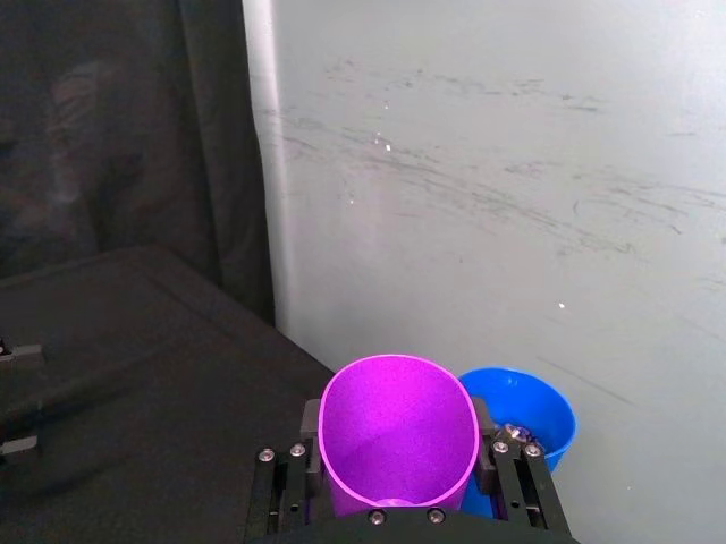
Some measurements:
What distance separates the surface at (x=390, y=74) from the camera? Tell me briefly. Its depth is about 66.4 centimetres.
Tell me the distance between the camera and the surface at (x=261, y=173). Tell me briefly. Somewhere near 90.6 centimetres.
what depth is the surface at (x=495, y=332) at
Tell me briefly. 66.9 centimetres.
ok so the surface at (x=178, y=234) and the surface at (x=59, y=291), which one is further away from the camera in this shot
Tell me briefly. I think the surface at (x=178, y=234).
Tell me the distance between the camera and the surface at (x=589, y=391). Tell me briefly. Approximately 58.4 centimetres.
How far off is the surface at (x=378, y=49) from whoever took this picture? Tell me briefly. It's about 66.5 centimetres away.
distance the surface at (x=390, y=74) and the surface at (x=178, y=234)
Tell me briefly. About 47.3 centimetres apart.
